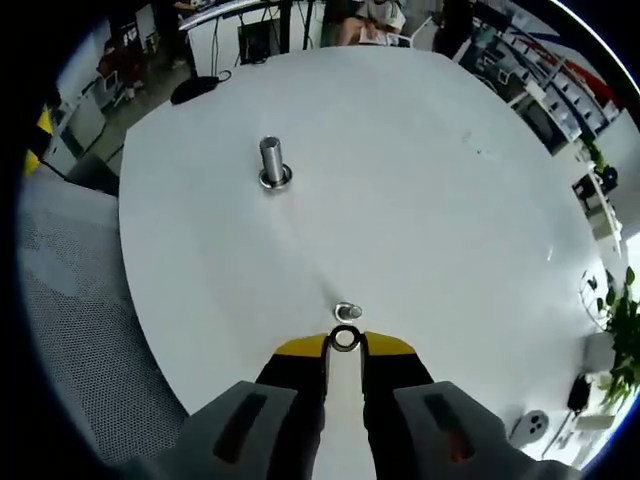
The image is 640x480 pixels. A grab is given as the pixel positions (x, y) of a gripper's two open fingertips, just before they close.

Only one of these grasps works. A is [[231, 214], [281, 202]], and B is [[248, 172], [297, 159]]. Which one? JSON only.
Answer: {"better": "B", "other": "misses"}

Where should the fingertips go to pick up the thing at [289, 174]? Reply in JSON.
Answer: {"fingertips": [[242, 172], [303, 155]]}

